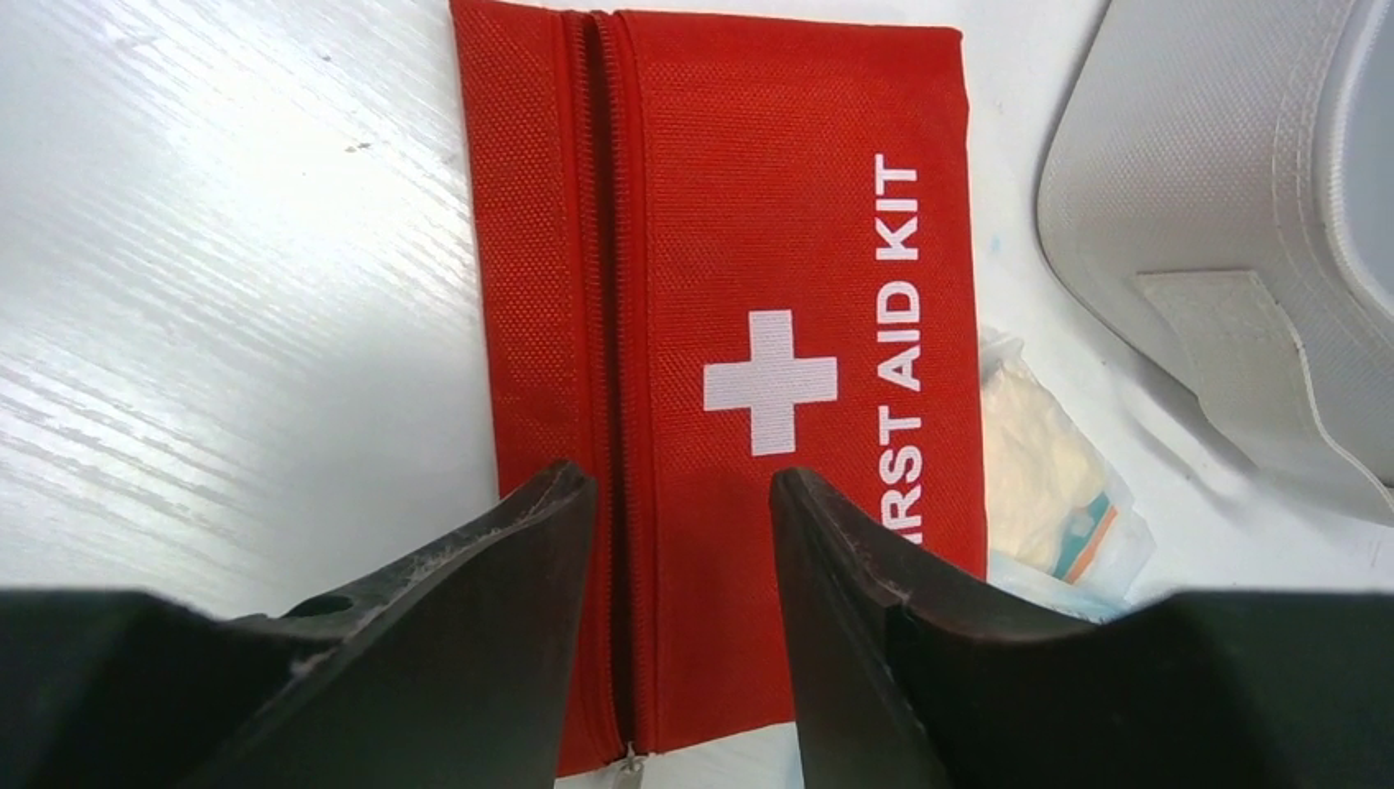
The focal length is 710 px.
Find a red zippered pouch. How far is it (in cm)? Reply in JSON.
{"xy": [719, 160], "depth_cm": 16.6}
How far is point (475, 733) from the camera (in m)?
0.076
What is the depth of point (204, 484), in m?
0.149
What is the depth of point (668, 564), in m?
0.170
